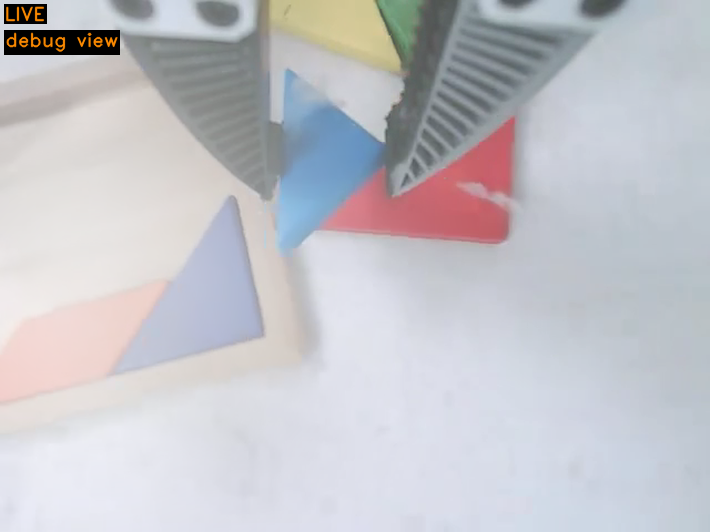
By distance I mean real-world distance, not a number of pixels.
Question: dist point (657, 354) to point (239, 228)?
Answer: 13.5 cm.

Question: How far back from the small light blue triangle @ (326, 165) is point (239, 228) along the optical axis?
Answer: 4.2 cm.

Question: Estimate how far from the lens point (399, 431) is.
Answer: 15.3 cm.

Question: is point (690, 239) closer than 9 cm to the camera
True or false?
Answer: False.

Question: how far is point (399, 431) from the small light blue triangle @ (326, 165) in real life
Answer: 8.4 cm.

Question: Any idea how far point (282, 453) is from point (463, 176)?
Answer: 10.3 cm.

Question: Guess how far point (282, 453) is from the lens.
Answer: 15.3 cm.

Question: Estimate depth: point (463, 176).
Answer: 15.9 cm.

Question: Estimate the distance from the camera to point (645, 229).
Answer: 16.0 cm.

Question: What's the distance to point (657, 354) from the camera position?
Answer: 15.3 cm.

